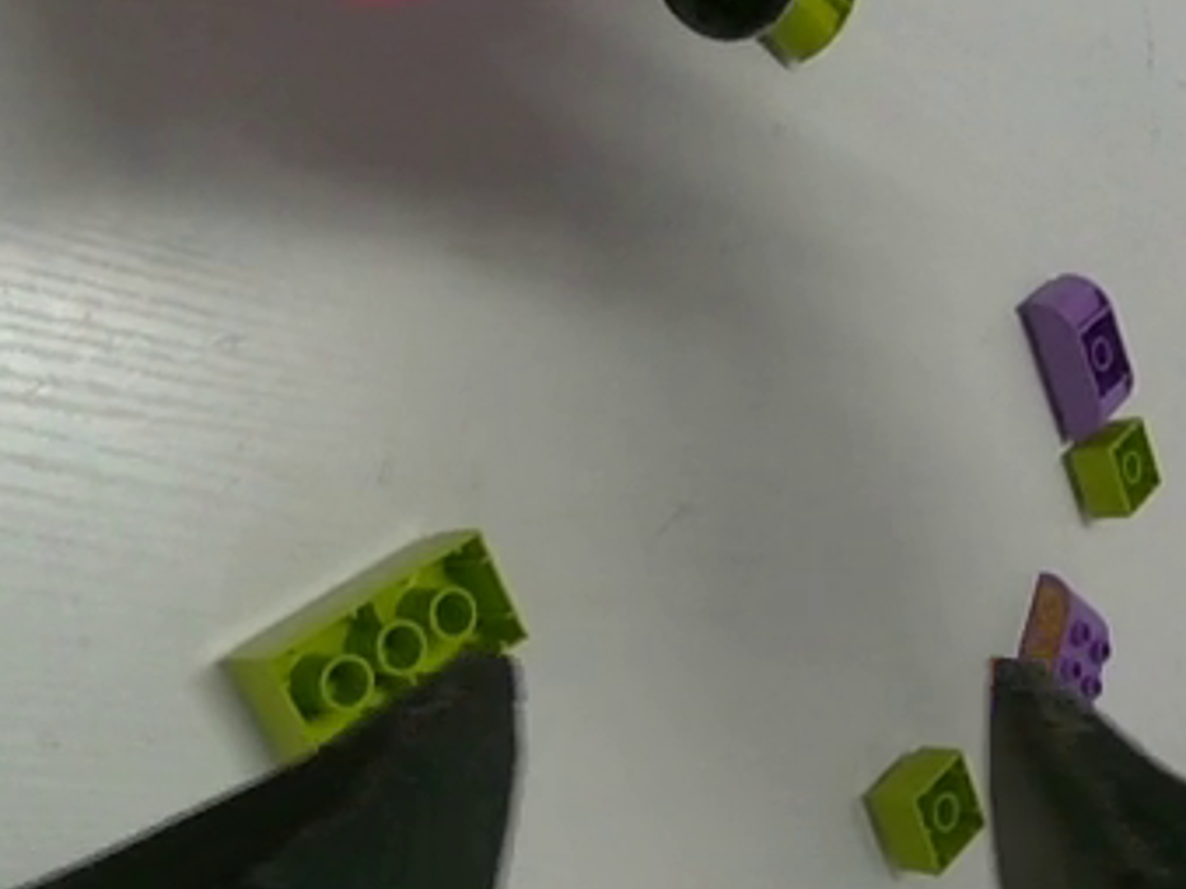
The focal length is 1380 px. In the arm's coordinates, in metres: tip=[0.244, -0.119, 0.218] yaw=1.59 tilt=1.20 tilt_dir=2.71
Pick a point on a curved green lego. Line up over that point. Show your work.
Curved green lego: at (327, 666)
Where the gripper would land: (38, 683)
Error right in the picture ≈ 0.053 m
Error up in the picture ≈ 0.005 m
Picture right, in the arm's axes = (cos(yaw), sin(yaw)) = (cos(1.59), sin(1.59)) = (-0.019, 1.000)
Picture up, in the arm's axes = (-sin(yaw), cos(yaw)) = (-1.000, -0.019)
Move = error right × picture right + error up × picture up = 0.053 × (-0.019, 1.000) + 0.005 × (-1.000, -0.019) = (-0.006, 0.053) m
Goal = tip + move = (0.244, -0.119) + (-0.006, 0.053) = (0.238, -0.066) m
Length of the move = √((-0.006)² + 0.053²) = 0.053 m
Lined up before the move (within 0.02 m)? 0.053 ≥ 0.02, so no
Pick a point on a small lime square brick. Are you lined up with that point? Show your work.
Small lime square brick: at (1114, 467)
Where the gripper would land: (38, 683)
Error right in the picture ≈ 0.394 m
Error up in the picture ≈ 0.089 m
Picture right, in the arm's axes = (cos(yaw), sin(yaw)) = (cos(1.59), sin(1.59)) = (-0.019, 1.000)
Picture up, in the arm's axes = (-sin(yaw), cos(yaw)) = (-1.000, -0.019)
Move = error right × picture right + error up × picture up = 0.394 × (-0.019, 1.000) + 0.089 × (-1.000, -0.019) = (-0.096, 0.392) m
Goal = tip + move = (0.244, -0.119) + (-0.096, 0.392) = (0.148, 0.273) m
Length of the move = √((-0.096)² + 0.392²) = 0.404 m
Lined up (within 0.02 m)? 0.404 ≥ 0.02, so no
